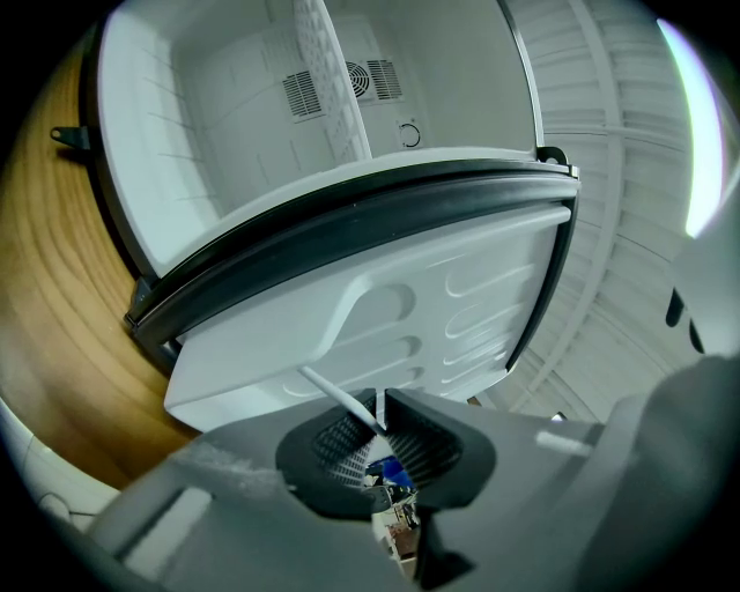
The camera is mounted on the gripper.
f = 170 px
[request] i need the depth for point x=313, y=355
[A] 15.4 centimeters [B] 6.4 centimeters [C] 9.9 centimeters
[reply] [B]
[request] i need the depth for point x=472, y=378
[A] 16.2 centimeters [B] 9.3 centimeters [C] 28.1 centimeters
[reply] [C]
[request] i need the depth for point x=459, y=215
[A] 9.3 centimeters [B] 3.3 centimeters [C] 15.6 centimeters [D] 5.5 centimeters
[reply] [A]
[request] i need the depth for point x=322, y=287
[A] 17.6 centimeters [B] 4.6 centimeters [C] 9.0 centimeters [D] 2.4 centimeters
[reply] [C]
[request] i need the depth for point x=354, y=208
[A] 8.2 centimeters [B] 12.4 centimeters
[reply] [A]
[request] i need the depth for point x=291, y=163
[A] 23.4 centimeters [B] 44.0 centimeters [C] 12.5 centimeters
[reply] [A]
